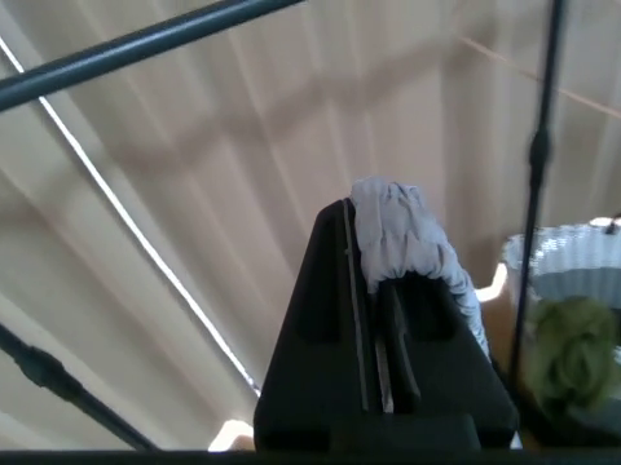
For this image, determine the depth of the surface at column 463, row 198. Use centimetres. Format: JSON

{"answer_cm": 98.5}

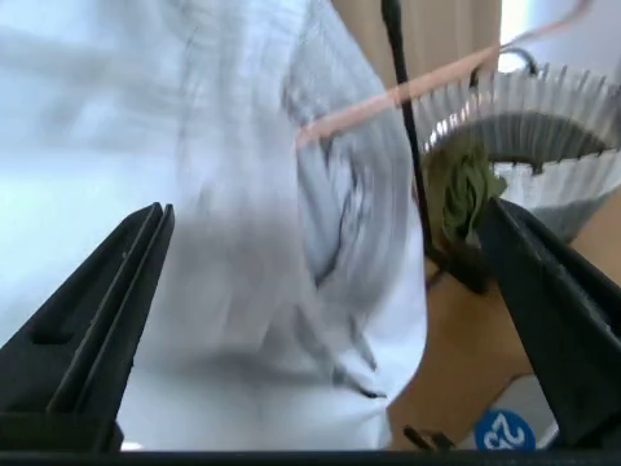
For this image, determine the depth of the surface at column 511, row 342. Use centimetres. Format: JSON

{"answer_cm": 109.2}

